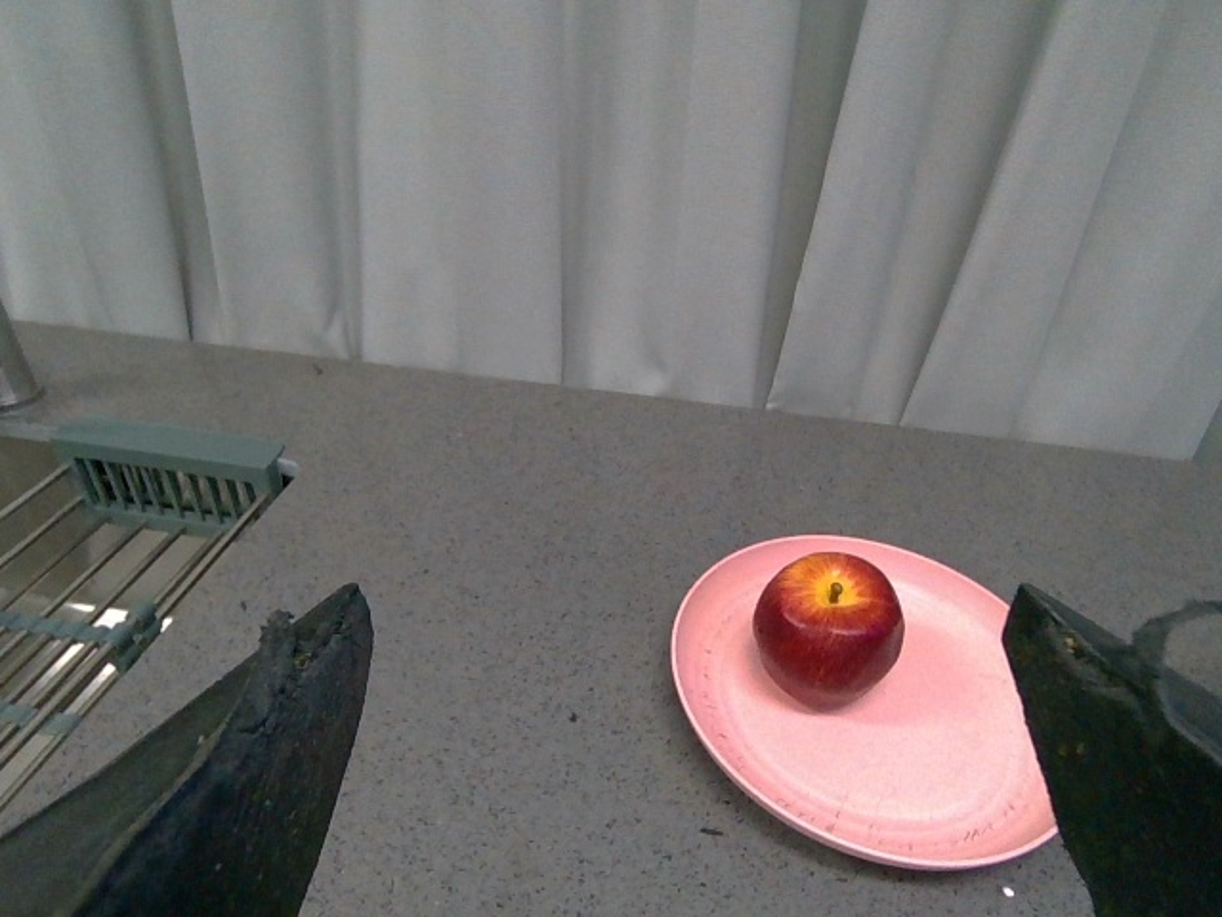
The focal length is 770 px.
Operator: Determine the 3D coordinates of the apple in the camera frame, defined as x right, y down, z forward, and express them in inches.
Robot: [4.5, 3.1, 15.7]
